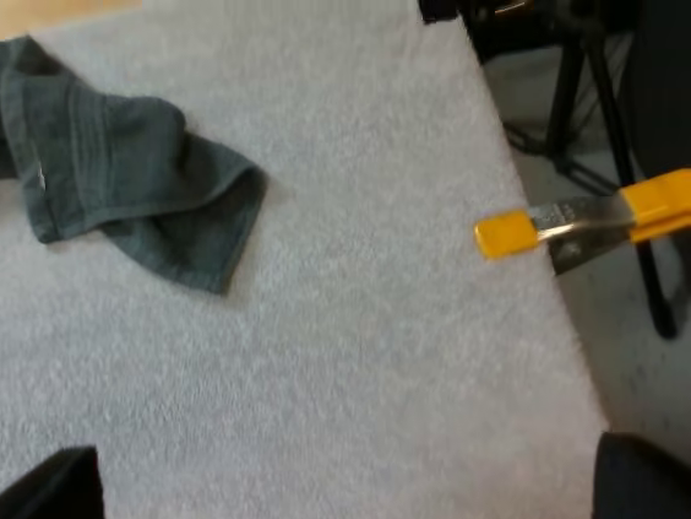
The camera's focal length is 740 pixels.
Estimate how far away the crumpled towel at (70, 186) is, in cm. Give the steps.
True size ≈ 10.5 cm
Edge pixels: (46, 243), (111, 95)
Size in the image = √((111 − 46)² + (243 − 95)²) = 162 px
Depth = focal length × true size / size in the image = 740 × 10.5 / 162 = 48.0 cm
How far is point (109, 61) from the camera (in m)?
0.537
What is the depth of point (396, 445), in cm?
40.5
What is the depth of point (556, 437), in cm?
39.7
